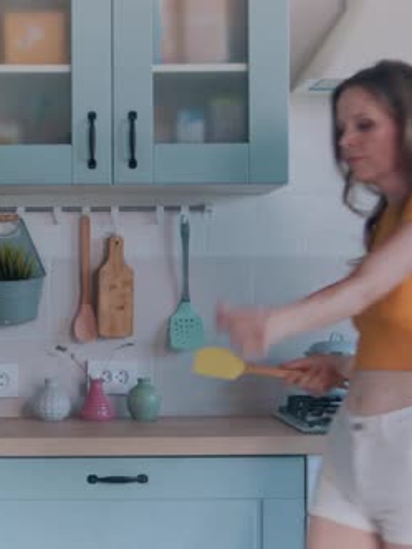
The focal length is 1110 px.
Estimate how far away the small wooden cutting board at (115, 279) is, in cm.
296.9
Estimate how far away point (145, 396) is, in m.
2.865
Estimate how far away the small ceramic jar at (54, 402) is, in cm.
288.1
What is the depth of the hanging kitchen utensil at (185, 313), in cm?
299.2
